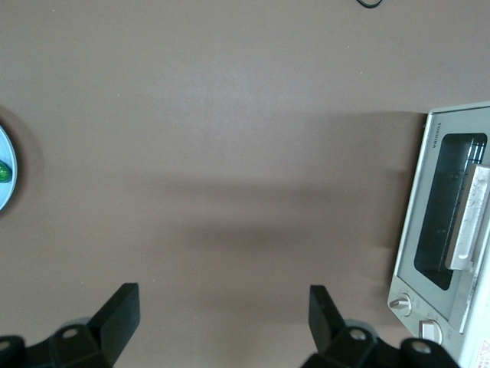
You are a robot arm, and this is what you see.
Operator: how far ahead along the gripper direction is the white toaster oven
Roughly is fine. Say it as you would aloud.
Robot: Twenty-five centimetres.
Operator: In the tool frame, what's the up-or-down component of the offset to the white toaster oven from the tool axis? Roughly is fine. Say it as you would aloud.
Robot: Down thirteen centimetres.
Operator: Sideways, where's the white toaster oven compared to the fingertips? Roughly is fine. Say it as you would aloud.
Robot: Right twenty-nine centimetres.
